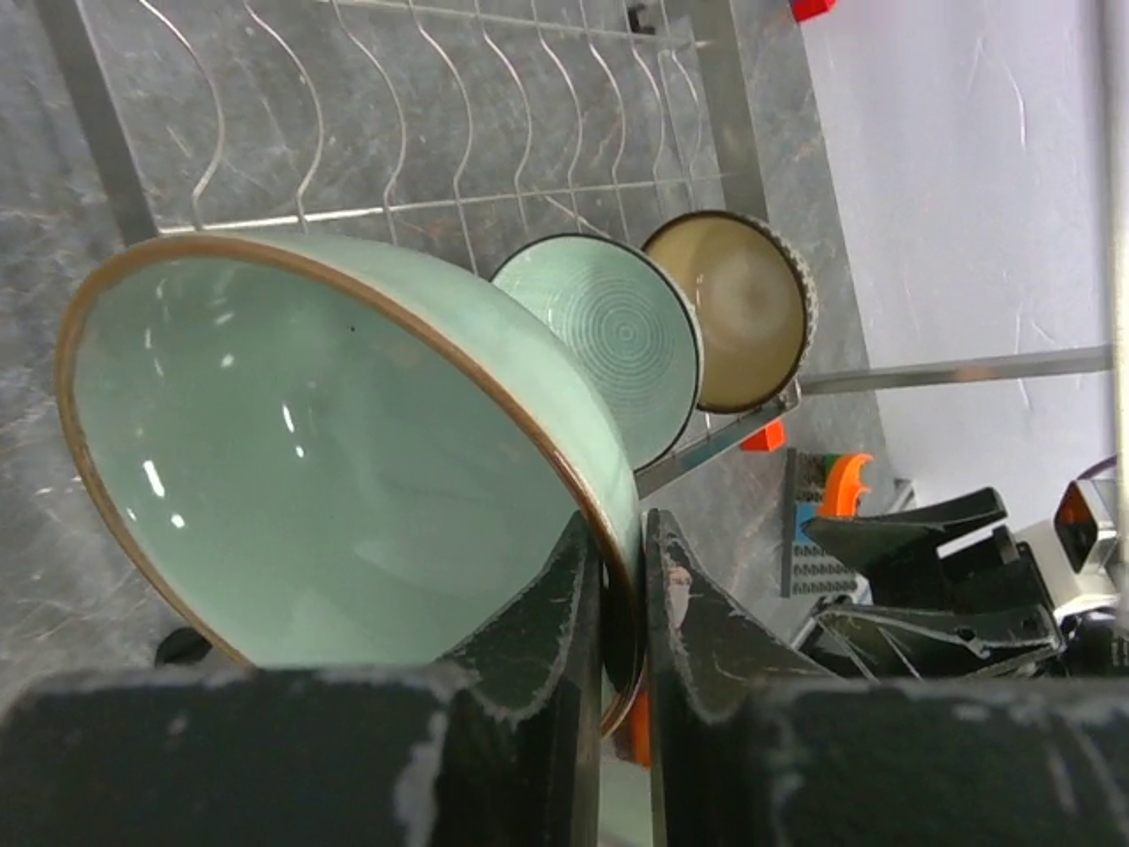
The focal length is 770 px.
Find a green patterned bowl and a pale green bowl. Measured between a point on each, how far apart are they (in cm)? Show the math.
Green patterned bowl: pixel (583, 281), depth ≈ 33.5 cm
Pale green bowl: pixel (344, 440), depth ≈ 17.9 cm
Difference in the image plane ≈ 8.1 cm
Depth difference = 33.5 − 17.9 = 15.6 cm
Straight-line distance = √(difference in the image plane² + depth difference²) = √(8.1² + 15.6²) = 17.6 cm
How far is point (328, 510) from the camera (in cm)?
18.3
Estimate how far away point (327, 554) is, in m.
0.18
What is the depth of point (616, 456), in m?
0.13
